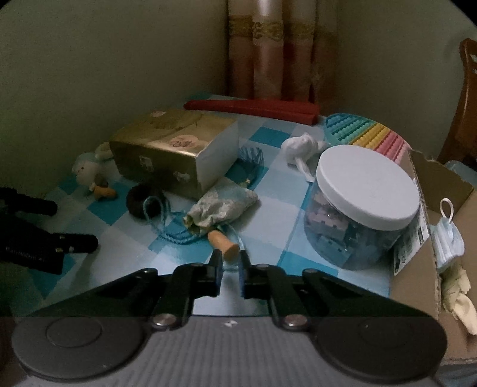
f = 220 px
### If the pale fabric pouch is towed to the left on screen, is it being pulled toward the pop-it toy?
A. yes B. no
B

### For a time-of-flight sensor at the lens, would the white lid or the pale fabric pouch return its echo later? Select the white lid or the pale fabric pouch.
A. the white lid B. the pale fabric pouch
B

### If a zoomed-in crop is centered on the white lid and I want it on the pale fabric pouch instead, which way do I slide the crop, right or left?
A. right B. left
B

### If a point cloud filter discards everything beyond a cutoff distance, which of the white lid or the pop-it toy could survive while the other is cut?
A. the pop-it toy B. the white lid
B

